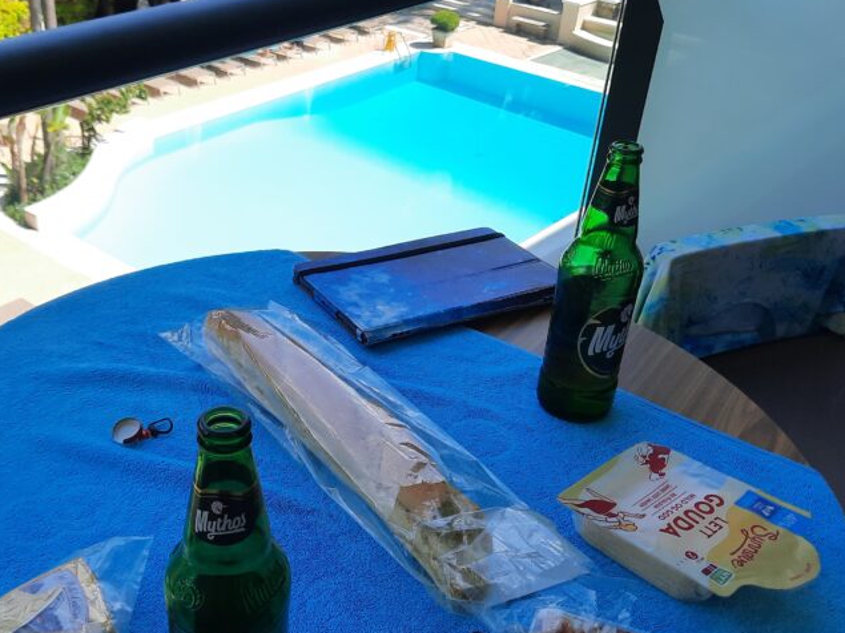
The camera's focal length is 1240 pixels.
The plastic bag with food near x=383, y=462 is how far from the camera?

84.8 centimetres

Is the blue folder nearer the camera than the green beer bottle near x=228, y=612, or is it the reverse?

the green beer bottle

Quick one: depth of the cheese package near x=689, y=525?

80.6 centimetres

